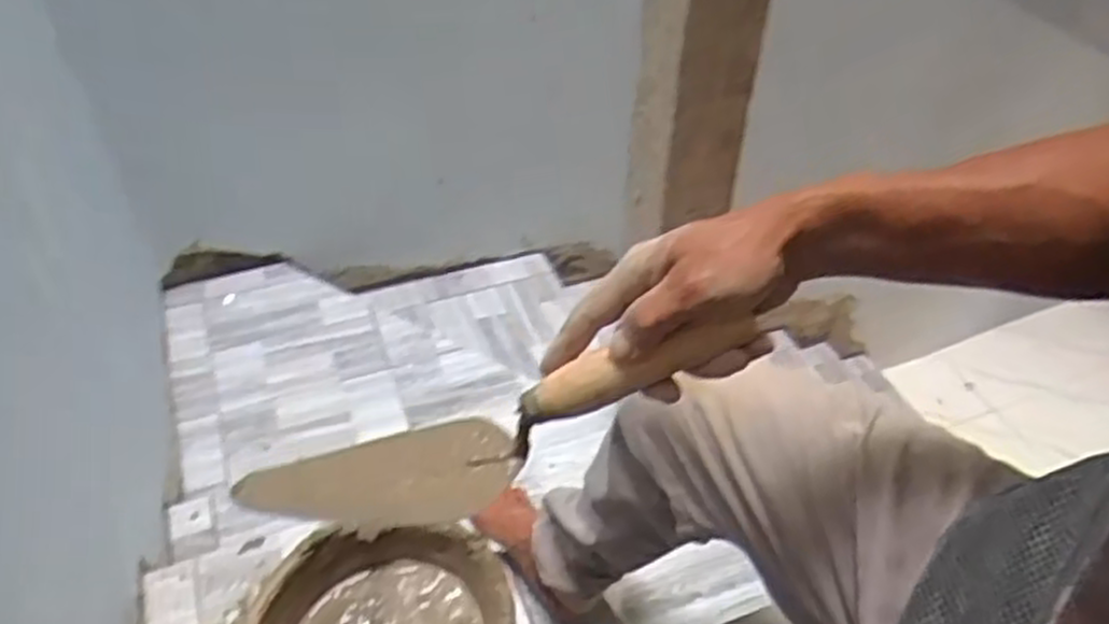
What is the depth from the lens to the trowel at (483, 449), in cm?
46.8
